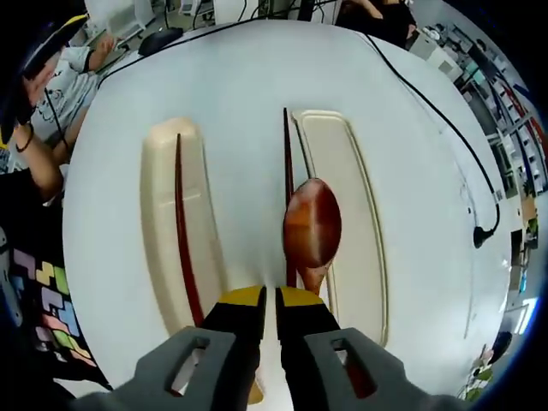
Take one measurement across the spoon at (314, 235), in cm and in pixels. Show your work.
Actual size ≈ 3.8 cm
Opposite edges: (283, 235), (341, 235)
Size in the image = 341 - 283 = 58 px
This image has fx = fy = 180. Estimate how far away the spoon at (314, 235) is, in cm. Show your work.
Depth = focal length · actual size / size in the image = 180 · 3.8 / 58 = 11.8 cm
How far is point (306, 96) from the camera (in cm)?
16.6
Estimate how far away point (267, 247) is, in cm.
12.7
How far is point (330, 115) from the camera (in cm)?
15.9
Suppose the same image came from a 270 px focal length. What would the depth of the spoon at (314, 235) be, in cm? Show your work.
Depth = focal length · actual size / size in the image = 270 · 3.8 / 58 = 17.7 cm
